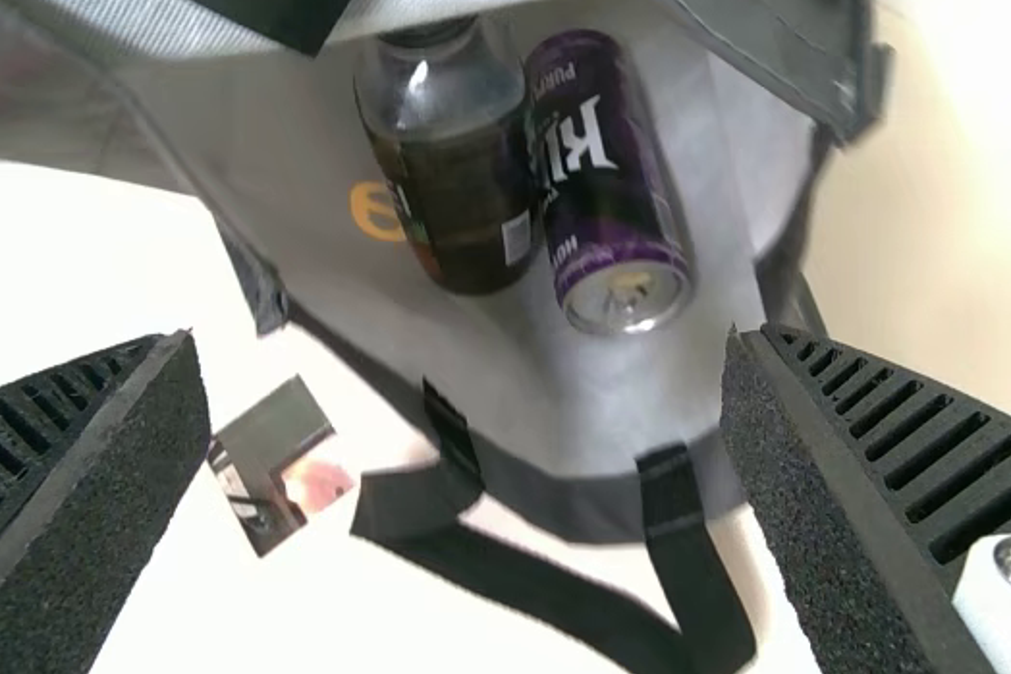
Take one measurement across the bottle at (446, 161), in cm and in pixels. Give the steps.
Actual size ~ 6.0 cm
Endpoints: (385, 175), (528, 143)
Size in pixels = sqrt((528 - 385)**2 + (175 - 143)**2) = 147 px
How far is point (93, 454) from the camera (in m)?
0.084
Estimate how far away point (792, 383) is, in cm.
9.7
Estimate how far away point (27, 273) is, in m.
0.448
